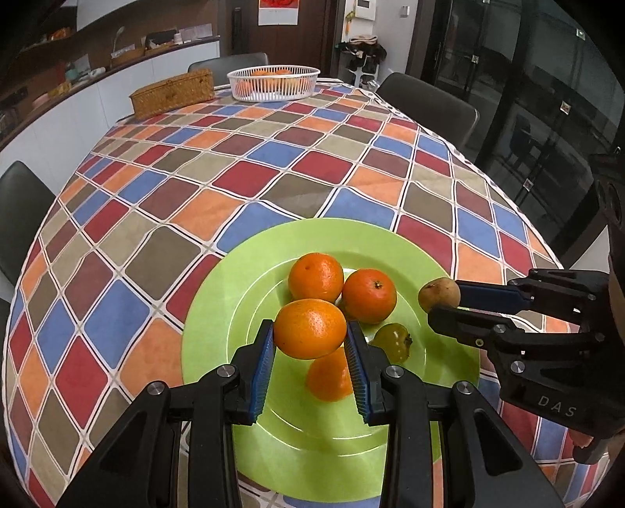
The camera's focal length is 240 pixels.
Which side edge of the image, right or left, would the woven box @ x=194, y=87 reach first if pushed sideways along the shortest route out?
left

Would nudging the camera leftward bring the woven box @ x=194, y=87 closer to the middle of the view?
yes

